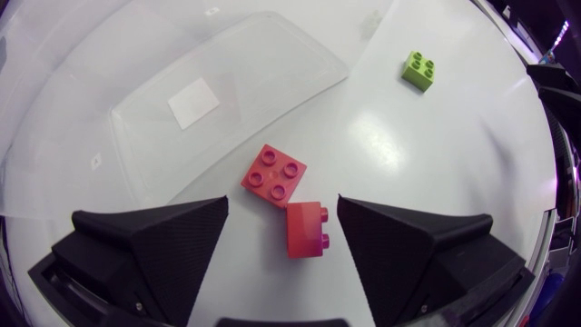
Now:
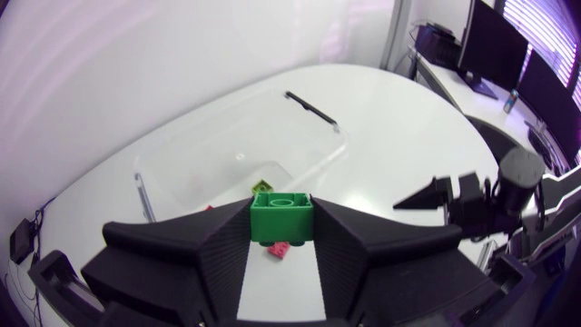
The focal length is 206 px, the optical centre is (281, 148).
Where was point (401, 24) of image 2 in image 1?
out of view
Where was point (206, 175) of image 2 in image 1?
[151, 46]
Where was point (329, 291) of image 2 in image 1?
on the gripper
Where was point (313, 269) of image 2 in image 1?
hidden
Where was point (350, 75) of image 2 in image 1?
out of view
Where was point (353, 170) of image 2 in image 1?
[412, 43]
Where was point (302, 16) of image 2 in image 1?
out of view
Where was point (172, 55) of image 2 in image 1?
out of view
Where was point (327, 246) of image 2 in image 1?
on the gripper
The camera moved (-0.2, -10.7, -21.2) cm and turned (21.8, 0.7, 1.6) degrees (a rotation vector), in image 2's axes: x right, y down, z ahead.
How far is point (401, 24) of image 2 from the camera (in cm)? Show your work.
Match in image 1: out of view, so can't triangulate
Depth by eye ≈ 64.4 cm
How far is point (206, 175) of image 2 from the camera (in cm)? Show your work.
Match in image 1: (151, 46)
Lens distortion: too large to triangulate
Depth by eye ≈ 44.8 cm
